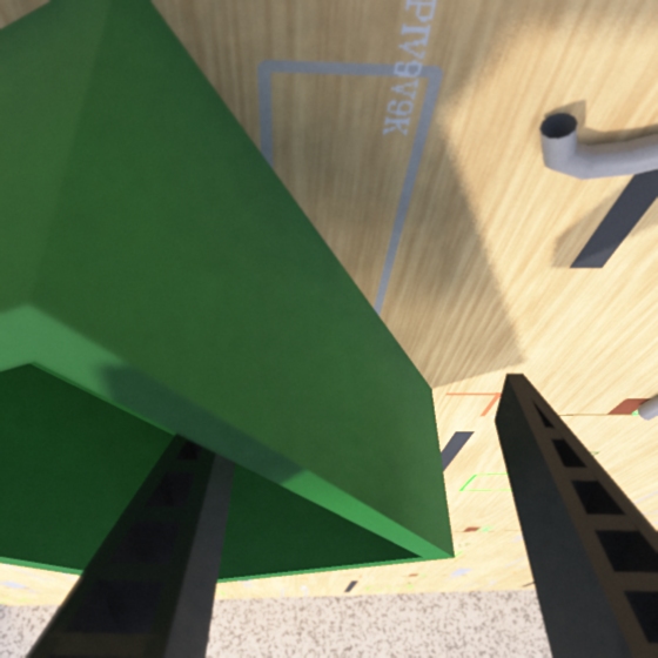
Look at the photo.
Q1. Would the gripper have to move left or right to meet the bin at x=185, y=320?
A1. left

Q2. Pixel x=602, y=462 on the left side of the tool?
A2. no

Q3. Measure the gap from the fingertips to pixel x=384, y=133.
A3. 2.3 inches

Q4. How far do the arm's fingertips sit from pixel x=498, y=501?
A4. 9.7 inches

